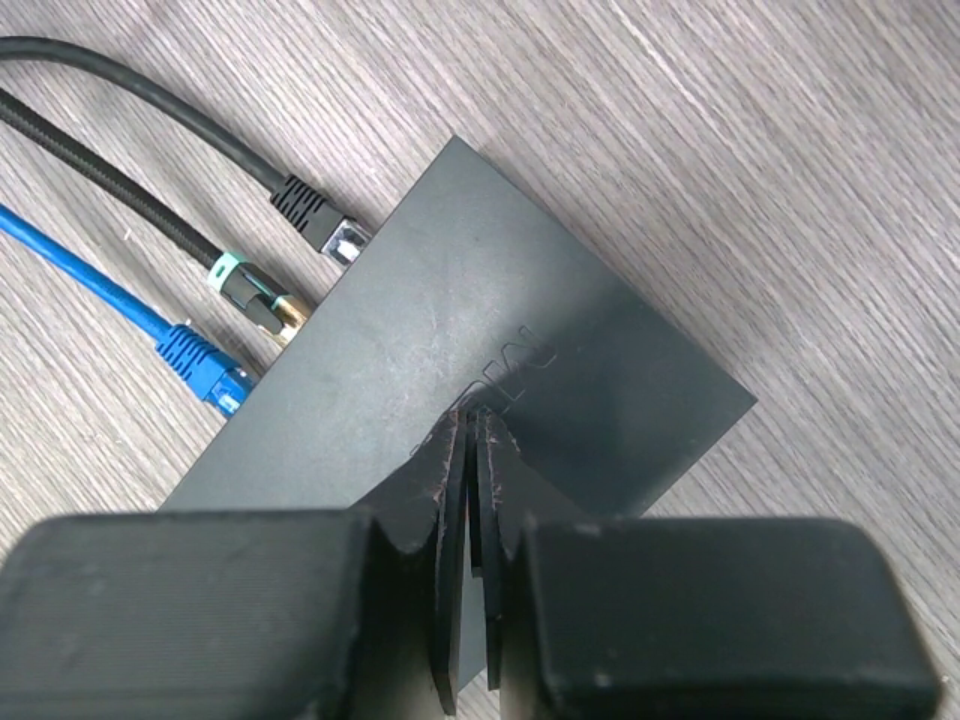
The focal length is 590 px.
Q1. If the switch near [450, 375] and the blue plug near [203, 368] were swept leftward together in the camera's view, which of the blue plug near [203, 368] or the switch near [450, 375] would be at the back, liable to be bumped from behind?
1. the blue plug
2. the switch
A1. 2. the switch

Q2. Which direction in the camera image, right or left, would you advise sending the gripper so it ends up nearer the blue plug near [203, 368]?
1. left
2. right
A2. 1. left

